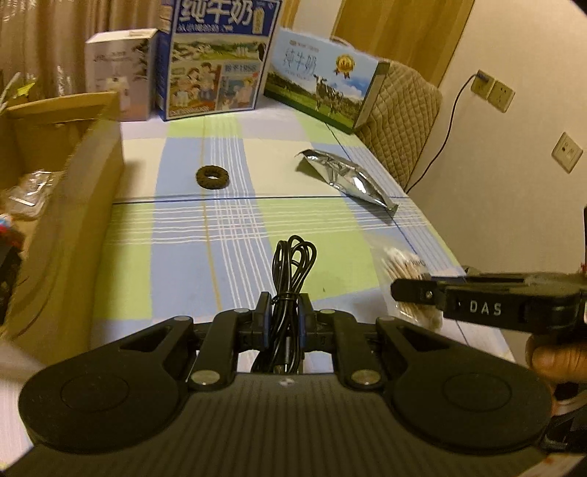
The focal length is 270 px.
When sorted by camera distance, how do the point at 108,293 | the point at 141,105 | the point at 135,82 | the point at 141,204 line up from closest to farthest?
the point at 108,293
the point at 141,204
the point at 135,82
the point at 141,105

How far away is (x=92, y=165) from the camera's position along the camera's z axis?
22.2 centimetres

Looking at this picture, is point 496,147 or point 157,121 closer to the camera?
point 157,121

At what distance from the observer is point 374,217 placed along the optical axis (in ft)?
1.423

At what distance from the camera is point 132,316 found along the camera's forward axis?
230 mm

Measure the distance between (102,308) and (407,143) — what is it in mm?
1035

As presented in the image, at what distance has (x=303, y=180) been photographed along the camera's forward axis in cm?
45.4

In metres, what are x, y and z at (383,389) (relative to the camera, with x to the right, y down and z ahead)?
(0.023, 0.038, 0.055)

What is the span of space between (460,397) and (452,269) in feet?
1.378

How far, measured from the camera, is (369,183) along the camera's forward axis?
41.1 centimetres

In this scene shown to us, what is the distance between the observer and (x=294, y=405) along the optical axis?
5.1 centimetres

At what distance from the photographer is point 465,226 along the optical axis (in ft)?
2.748

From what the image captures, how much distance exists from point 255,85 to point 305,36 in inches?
7.33

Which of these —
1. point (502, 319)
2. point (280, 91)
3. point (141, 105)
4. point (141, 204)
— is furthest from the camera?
point (280, 91)

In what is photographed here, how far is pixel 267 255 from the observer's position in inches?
12.95

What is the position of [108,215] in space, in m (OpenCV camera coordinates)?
(-0.226, -0.021, 0.295)

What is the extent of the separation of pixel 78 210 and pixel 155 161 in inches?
8.93

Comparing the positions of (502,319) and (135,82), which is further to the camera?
(135,82)

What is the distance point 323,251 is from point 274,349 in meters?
0.239

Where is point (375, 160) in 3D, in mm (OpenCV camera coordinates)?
(200, -162, 580)

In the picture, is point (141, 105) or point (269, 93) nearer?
point (141, 105)

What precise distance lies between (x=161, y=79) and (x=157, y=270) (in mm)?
396

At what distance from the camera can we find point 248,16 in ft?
1.348
